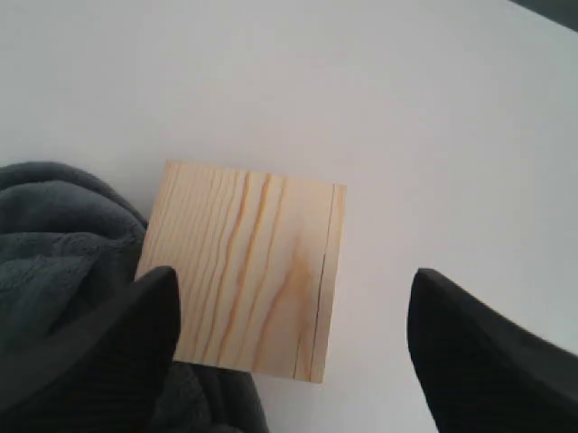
Can you confirm the cube lies to the right of the end effector? Write 1 for yes and 0 for no.
0
Compute the distance along the gripper's forward axis from the finger tips to the cube. In metres, please. Just the number.
0.045
